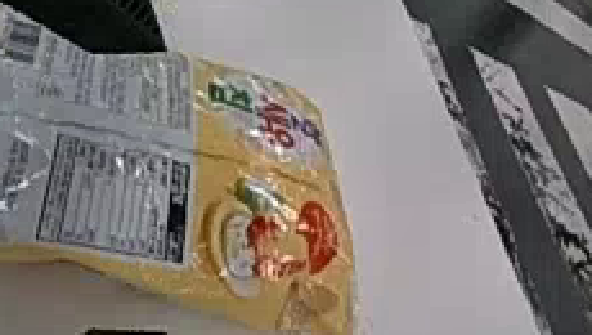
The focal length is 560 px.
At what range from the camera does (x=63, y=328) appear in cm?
28.2

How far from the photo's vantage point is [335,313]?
328 millimetres

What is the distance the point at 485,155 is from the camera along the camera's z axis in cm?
233.3

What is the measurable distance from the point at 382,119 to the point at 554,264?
1940 mm

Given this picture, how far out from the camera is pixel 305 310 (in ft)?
1.039

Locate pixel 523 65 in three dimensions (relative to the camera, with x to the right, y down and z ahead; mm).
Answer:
(1374, -615, 3254)

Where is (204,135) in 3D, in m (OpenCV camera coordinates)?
(-0.049, -0.018, 0.319)

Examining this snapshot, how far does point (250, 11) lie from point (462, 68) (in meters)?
2.347

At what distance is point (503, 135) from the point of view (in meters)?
2.550

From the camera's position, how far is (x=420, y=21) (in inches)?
105.72

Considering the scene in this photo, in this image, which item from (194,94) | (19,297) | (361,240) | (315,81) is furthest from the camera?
(315,81)

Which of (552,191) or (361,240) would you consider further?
(552,191)

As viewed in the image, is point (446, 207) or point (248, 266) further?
point (446, 207)

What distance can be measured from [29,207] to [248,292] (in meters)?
0.109

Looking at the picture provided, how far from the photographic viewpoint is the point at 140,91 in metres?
0.313

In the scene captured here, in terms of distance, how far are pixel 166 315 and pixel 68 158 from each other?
0.101 meters

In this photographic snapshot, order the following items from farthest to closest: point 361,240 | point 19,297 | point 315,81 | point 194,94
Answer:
point 315,81
point 361,240
point 194,94
point 19,297

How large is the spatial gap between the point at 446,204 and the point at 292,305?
26.9 cm

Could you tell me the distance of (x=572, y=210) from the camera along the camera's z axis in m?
2.564

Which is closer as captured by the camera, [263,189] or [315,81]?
[263,189]

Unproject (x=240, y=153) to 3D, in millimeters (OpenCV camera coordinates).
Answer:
(-30, -8, 324)

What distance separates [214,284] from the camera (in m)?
0.282

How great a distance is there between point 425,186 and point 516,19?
11.794 ft
